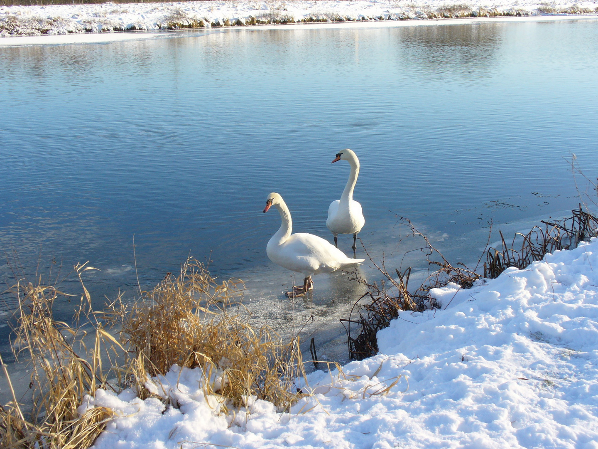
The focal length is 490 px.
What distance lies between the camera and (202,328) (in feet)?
11.0

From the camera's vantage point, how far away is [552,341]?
3.29 metres

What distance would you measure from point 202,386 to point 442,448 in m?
1.42

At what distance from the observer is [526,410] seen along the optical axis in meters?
2.61

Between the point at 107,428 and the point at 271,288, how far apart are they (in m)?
3.14

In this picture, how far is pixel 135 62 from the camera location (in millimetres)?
23328

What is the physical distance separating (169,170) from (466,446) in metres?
8.57

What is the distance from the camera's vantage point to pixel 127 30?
39.7 metres

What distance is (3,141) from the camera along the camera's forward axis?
11.7 meters

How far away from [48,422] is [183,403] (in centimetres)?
77

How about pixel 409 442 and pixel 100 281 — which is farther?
pixel 100 281

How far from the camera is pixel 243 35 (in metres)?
35.8

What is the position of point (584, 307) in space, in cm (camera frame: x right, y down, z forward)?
(205, 60, 354)

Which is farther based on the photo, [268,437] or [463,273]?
[463,273]

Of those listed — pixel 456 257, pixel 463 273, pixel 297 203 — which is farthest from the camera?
pixel 297 203

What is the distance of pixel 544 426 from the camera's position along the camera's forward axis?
8.13ft

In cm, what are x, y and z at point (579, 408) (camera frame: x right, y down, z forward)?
(146, 96, 257)

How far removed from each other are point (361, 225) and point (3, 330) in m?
4.33

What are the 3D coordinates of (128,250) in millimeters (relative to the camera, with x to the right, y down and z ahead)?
(-2342, 356, 6750)

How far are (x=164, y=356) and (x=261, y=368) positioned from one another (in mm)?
652

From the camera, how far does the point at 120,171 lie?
9.81 m

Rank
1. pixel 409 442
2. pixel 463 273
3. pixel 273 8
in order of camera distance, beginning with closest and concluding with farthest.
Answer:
pixel 409 442
pixel 463 273
pixel 273 8

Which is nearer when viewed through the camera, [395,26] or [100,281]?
[100,281]
